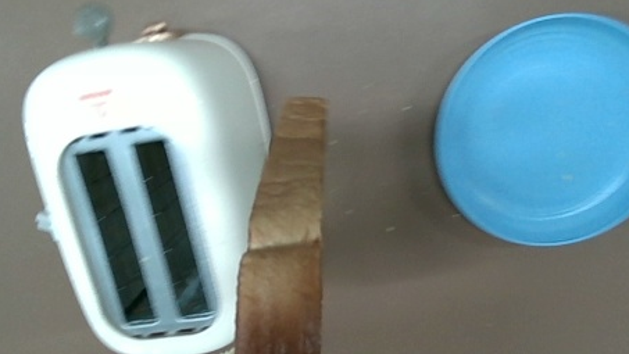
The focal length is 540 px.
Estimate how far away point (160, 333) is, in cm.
38.9
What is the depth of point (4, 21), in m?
0.488
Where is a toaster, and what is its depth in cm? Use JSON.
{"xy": [128, 114], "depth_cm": 33.7}
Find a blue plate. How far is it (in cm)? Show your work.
Pixel: (557, 129)
Edges: (522, 22), (593, 236)
Size in pixels = sqrt((593 - 522)^2 + (236 - 22)^2) = 225 px
True size ≈ 19.9 cm
Distance = focal length * true size / size in pixels = 540 * 19.9 / 225 = 47.8 cm
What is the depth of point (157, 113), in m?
0.336
